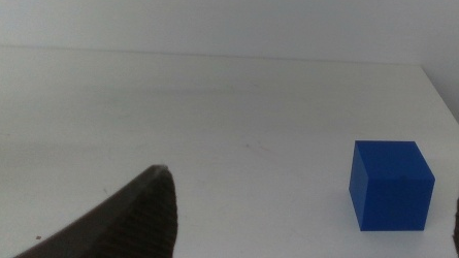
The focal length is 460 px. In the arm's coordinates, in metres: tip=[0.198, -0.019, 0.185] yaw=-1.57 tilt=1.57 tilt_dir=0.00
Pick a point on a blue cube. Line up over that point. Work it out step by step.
Blue cube: at (390, 187)
Going straight down, the gripper lands: below the image
Gap right in the image ≈ 0.067 m
Gap up in the image ≈ 0.186 m
Image right, in the arm's axes = (cos(yaw), sin(yaw)) = (cos(-1.57), sin(-1.57)) = (0.001, -1.000)
Image up, in the arm's axes = (-sin(yaw), cos(yaw)) = (1.000, 0.001)
Move = gap right * image right + gap up * image up = 0.067 * (0.001, -1.000) + 0.186 * (1.000, 0.001) = (0.186, -0.067) m
Target = tip + move = (0.198, -0.019) + (0.186, -0.067) = (0.384, -0.086) m
Length of the move = sqrt(0.186^2 + (-0.067)^2) = 0.198 m
Lined up before moving (within 0.02 m)? 0.198 >= 0.02, so no
